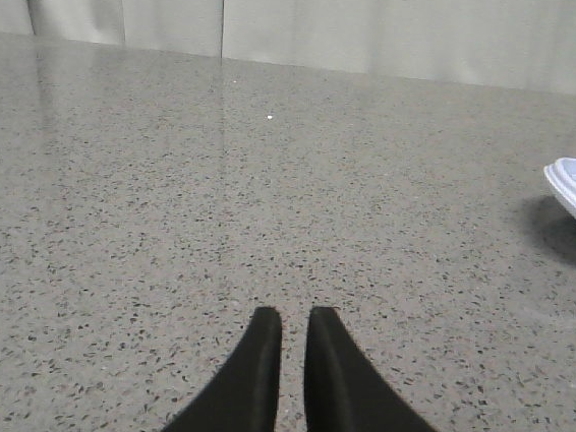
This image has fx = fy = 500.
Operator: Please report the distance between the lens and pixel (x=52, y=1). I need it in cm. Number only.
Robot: 60.5
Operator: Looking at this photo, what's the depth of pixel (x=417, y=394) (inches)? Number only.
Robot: 7.5
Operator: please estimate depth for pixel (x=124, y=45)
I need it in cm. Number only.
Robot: 61.8
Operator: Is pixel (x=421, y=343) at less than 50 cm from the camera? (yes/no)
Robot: Yes
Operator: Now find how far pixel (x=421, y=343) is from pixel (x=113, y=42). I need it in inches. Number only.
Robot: 21.9
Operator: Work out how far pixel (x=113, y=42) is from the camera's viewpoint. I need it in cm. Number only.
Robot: 61.8
